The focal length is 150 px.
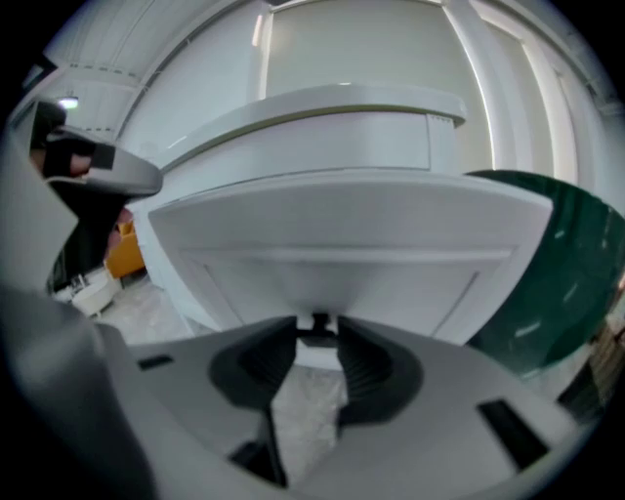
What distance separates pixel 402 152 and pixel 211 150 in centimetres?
37.4

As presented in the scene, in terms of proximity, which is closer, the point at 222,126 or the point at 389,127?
the point at 389,127

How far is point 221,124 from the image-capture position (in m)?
0.206

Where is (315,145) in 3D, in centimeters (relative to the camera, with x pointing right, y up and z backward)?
(-0.1, 16.0, -20.7)

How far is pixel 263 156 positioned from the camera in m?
0.231

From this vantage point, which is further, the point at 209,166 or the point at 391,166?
the point at 209,166

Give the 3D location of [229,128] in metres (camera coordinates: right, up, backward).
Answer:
(-0.165, 0.220, -0.207)

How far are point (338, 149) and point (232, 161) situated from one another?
207 millimetres

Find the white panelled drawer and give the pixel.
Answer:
(342, 244)

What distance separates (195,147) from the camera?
233 millimetres

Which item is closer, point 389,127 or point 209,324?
point 389,127

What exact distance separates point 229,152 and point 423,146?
0.350 meters

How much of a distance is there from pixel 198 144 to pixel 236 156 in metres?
0.109

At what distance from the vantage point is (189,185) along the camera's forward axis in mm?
290

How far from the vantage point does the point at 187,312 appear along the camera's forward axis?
51.8 cm

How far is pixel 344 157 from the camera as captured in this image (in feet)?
0.670

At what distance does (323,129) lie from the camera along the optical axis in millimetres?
195

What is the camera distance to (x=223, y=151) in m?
0.243
